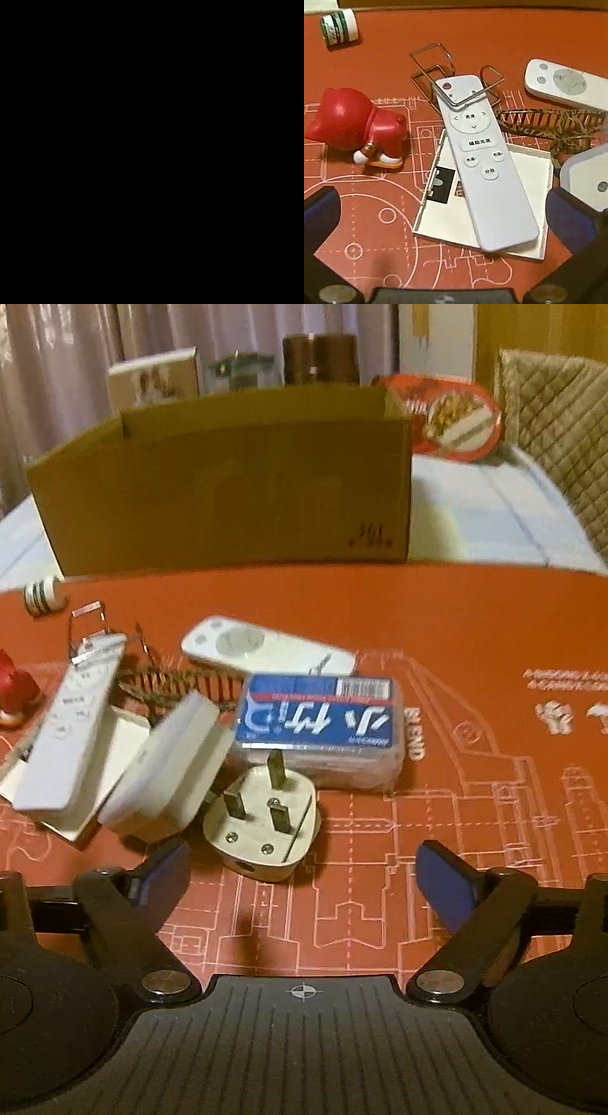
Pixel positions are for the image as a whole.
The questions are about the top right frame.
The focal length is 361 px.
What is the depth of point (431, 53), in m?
0.339
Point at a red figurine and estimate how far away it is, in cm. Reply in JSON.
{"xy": [357, 125], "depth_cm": 23.9}
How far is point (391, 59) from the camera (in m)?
0.331
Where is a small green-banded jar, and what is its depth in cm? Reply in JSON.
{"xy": [340, 29], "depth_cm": 32.3}
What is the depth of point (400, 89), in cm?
30.8
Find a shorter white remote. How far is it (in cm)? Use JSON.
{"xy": [579, 87], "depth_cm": 30.0}
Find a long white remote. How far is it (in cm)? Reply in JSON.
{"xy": [482, 164], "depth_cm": 24.1}
